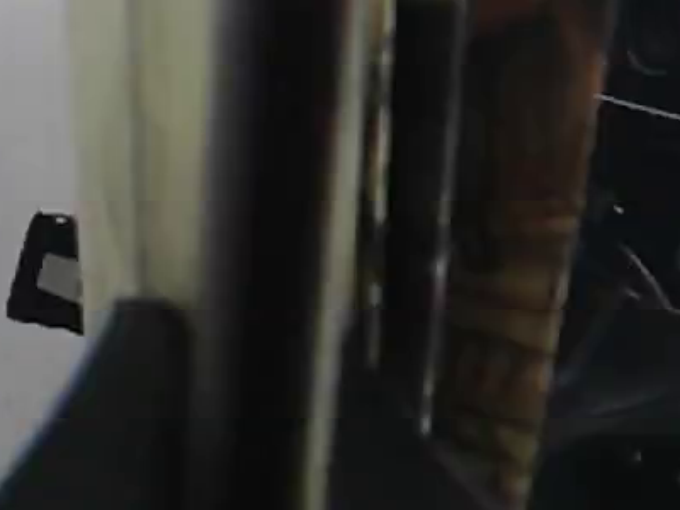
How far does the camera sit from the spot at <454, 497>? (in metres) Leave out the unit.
0.091

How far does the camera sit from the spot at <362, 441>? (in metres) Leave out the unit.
0.096

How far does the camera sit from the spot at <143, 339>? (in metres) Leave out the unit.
0.109

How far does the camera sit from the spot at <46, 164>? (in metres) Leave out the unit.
0.562

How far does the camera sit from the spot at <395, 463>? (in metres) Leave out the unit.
0.093

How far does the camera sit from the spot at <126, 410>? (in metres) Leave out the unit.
0.098

